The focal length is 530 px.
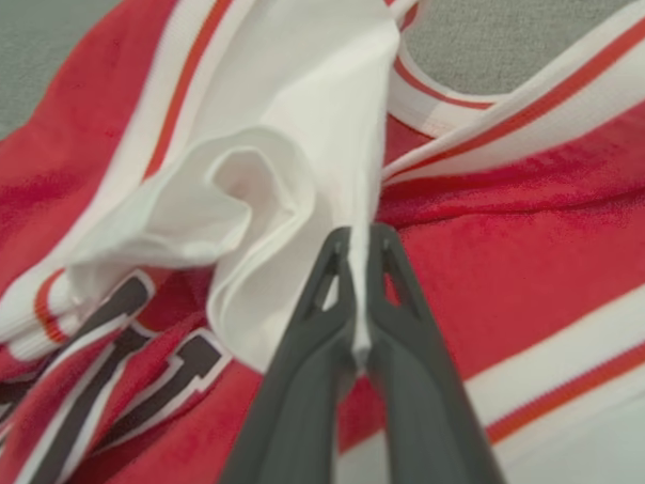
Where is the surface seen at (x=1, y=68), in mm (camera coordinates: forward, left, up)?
(300, 186, 100)

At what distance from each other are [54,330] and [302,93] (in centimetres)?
8.1

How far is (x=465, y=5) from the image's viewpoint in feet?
0.687

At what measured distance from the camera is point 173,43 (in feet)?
0.434

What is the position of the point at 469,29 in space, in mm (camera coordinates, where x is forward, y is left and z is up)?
(199, -58, 84)

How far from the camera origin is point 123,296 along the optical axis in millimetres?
121

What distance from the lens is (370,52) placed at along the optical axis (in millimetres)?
128

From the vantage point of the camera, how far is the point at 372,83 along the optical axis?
0.123 m

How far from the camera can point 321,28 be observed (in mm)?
128

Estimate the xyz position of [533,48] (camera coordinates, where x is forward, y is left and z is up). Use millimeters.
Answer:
(182, -76, 70)

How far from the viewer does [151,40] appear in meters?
0.134

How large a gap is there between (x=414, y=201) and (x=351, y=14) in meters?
0.050

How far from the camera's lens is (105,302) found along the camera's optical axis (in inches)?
4.73

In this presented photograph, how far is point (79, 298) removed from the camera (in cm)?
12.0
